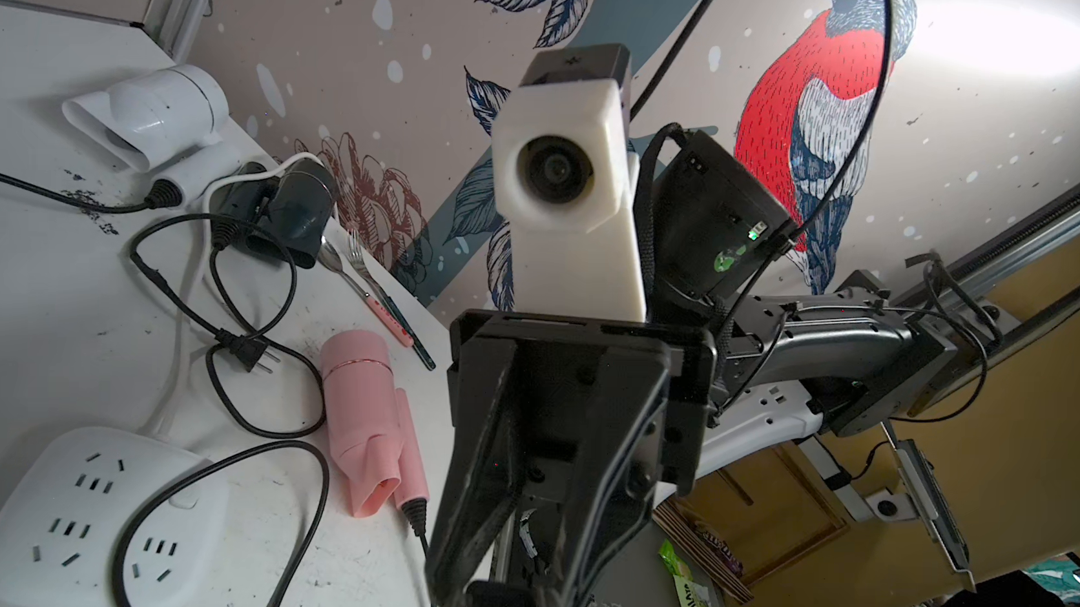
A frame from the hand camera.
(1) After a horizontal mirror of the image, is the white power strip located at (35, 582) found to the right or left of the pink blow dryer?
Solution: right
(2) Turn the picture upside down. Is the pink blow dryer now to the left or right of the white power strip?
Solution: left
